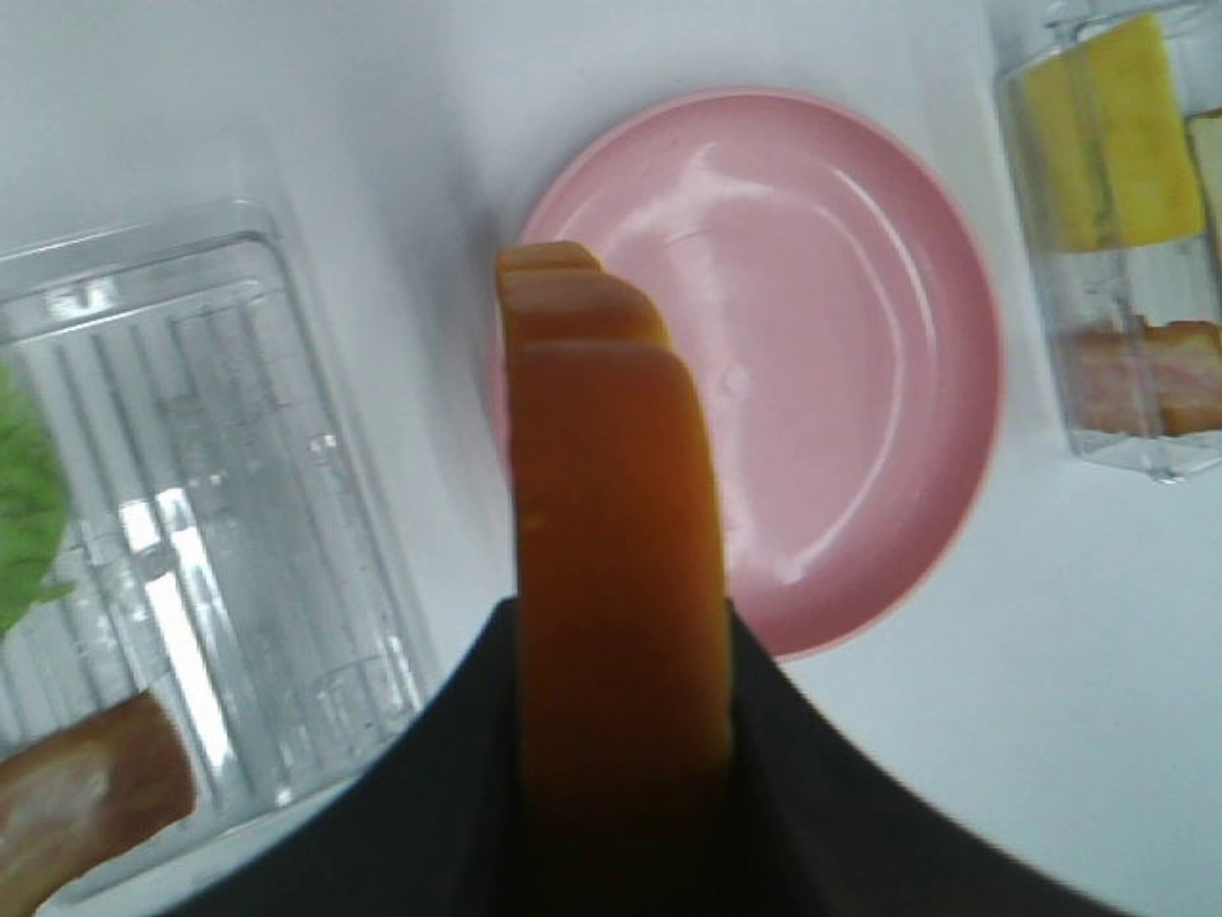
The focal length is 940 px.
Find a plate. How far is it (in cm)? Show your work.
Position in the image: (804, 256)
Endpoints: (669, 101), (935, 560)
Size in the image = √((935 - 669)² + (560 - 101)²) = 531 px
Real size ≈ 20.2 cm
Depth = focal length · real size / size in the image = 940 · 20.2 / 531 = 35.8 cm
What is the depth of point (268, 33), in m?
0.320
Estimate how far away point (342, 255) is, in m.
0.328
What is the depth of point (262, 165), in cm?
32.0
